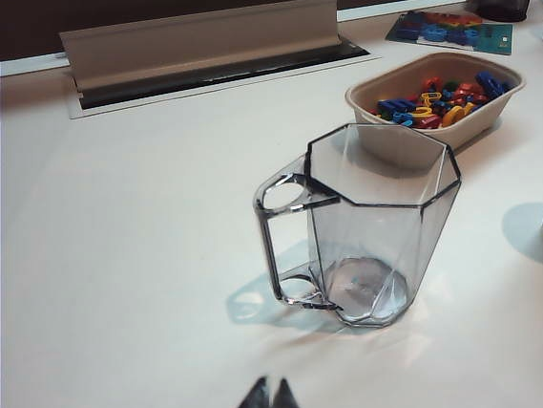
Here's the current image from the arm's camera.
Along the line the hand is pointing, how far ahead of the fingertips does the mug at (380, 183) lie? 7.1 inches
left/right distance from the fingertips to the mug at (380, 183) 1.9 inches right
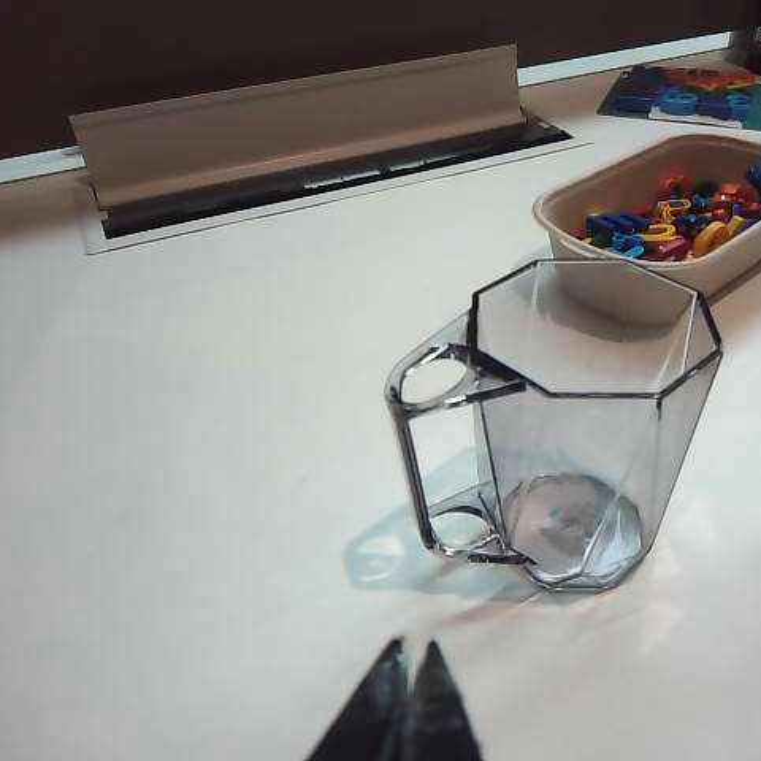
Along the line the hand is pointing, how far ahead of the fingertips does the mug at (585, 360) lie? 6.9 inches
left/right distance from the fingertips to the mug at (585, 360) 1.8 inches right
